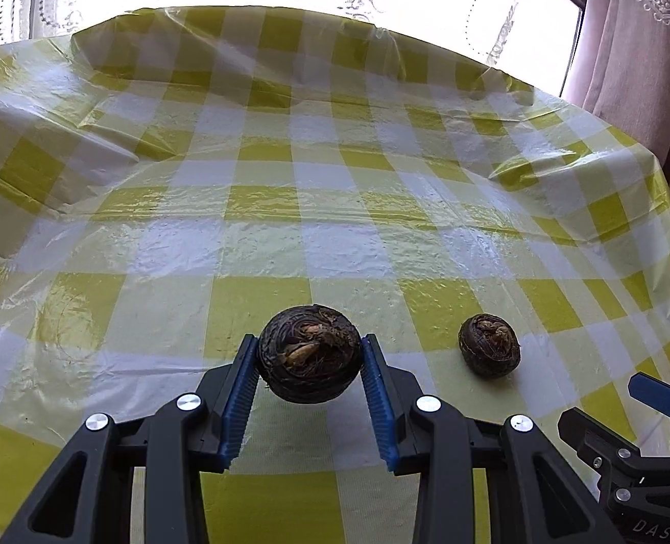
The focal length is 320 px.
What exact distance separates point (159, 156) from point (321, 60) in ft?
0.896

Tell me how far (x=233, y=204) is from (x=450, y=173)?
0.270 metres

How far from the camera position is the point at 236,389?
8.1 centimetres

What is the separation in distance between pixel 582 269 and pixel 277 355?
1.114ft

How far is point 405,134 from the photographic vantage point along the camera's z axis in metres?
0.391

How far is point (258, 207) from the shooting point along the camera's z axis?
0.234m

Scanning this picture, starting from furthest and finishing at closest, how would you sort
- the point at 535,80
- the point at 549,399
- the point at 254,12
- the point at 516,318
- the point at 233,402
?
the point at 535,80 > the point at 254,12 > the point at 516,318 > the point at 549,399 > the point at 233,402

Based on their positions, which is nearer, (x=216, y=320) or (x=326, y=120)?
(x=216, y=320)

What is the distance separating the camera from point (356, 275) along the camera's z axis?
19.7 centimetres

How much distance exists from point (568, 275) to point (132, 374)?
357 millimetres

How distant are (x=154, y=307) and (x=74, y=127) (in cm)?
22.3

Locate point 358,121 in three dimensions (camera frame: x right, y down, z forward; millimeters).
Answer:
(33, -201, 386)

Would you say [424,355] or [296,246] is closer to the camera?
[424,355]

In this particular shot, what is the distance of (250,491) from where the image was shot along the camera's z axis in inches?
3.86

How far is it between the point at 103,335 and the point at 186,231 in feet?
0.313

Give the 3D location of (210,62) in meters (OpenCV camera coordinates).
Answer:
(-0.159, -0.278, 0.324)

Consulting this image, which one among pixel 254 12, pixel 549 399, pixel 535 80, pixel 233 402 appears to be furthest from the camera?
pixel 535 80

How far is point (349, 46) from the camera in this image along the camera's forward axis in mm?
387

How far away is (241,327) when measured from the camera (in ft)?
0.505

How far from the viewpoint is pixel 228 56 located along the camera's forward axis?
0.330 m

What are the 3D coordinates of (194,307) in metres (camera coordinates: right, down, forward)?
(-0.075, 0.019, 0.157)

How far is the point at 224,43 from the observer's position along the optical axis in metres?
0.326

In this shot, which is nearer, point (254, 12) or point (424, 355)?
point (424, 355)
